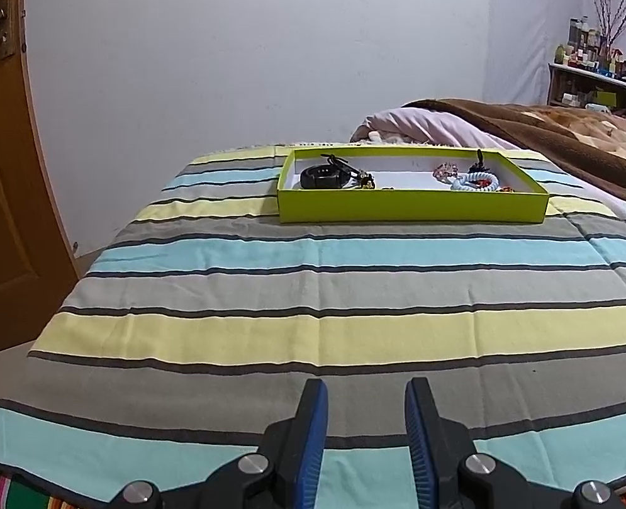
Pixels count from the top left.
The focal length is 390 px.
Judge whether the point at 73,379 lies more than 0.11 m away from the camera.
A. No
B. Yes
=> B
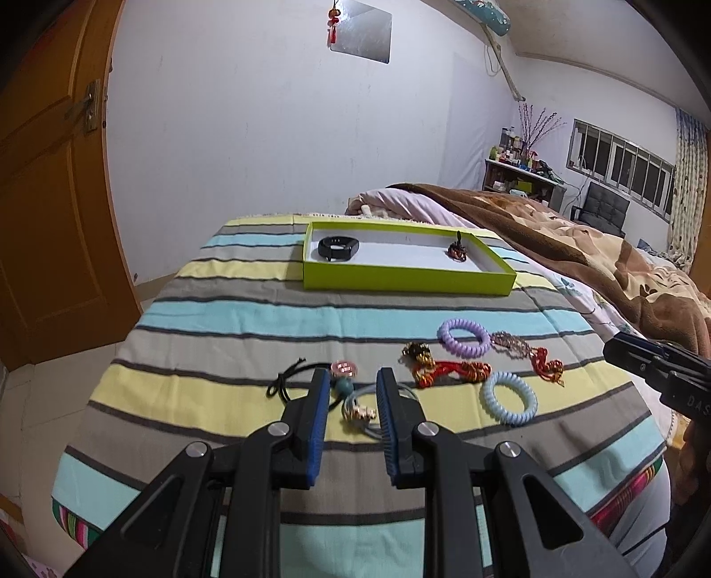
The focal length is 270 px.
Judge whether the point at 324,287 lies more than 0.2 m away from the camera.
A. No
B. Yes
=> B
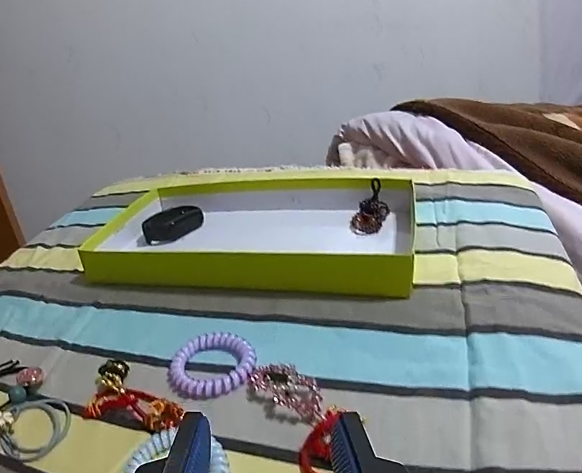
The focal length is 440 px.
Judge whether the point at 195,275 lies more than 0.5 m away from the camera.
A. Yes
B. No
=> B
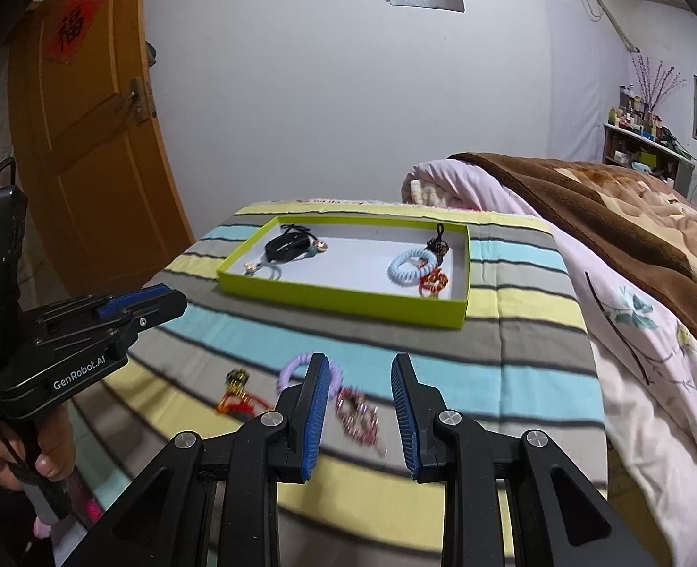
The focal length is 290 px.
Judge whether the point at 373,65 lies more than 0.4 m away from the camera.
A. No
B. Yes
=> B
